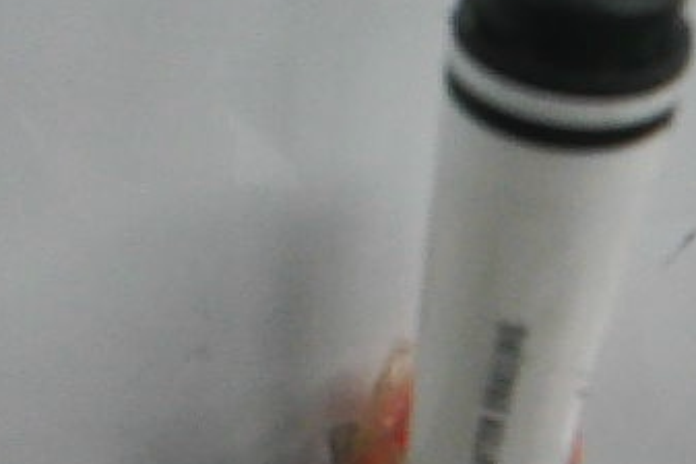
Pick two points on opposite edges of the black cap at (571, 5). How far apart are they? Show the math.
Actual size ≈ 1.4 cm
Edges: (459, 5), (682, 5)
Apparent size = 682 − 459 = 223 px
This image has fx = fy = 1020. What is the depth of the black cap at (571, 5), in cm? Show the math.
Distance from the camera = focal length × actual size / apparent size = 1020 × 1.4 / 223 = 6.4 cm
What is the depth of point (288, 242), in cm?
9.3
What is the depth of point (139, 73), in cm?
7.7
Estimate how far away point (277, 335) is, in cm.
10.2
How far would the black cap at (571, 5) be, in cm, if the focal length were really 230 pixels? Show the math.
Distance from the camera = focal length × actual size / apparent size = 230 × 1.4 / 223 = 1.4 cm
